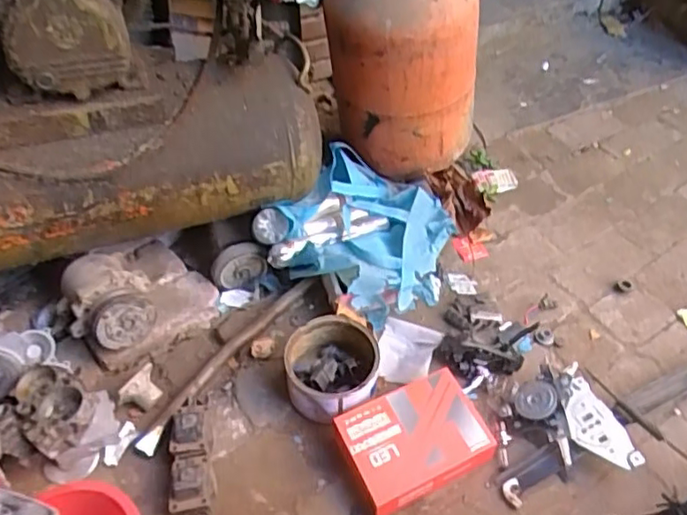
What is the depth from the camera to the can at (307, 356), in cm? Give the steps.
Edge pixels: (328, 314), (328, 423)
Physical size across the line of sight ≈ 18.0 cm
Size in pixels = 423 − 314 = 109 px
Focal length ≈ 610 px
Distance from the camera = focal length × physical size / size in pixels = 610 × 18.0 / 109 = 100.7 cm
